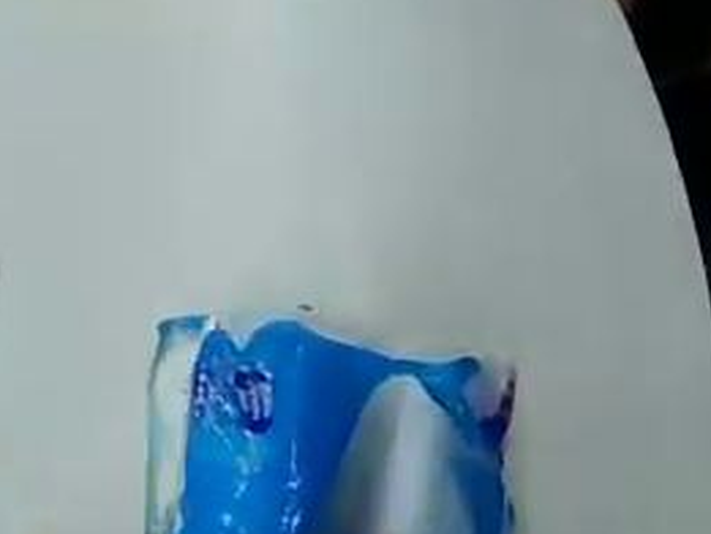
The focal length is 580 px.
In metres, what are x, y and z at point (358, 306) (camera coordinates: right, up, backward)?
(0.002, -0.026, -0.389)

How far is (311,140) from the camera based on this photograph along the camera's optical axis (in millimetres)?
441

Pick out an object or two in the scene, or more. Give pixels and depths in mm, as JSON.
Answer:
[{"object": "white table", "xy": [181, 167], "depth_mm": 434}, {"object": "blue soft pack", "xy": [355, 469], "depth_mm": 121}]

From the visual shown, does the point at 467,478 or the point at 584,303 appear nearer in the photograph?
the point at 467,478

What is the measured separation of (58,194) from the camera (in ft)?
1.401

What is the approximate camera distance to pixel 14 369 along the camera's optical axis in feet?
1.210

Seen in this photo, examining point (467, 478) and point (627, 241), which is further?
point (627, 241)

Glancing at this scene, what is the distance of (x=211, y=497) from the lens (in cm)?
11.7

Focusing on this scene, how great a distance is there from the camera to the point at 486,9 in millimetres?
500

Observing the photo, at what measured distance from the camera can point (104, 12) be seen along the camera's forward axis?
0.514 metres

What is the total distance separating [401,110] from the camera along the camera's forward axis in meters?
0.452

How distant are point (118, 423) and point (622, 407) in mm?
345

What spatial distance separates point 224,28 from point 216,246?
0.226 meters

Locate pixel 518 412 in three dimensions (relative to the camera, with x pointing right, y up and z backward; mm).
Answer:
(109, -92, -360)

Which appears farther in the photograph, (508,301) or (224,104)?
(224,104)

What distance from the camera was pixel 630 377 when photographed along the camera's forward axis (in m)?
0.368

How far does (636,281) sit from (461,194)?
0.147 meters

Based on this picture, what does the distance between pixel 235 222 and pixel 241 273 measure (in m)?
0.042
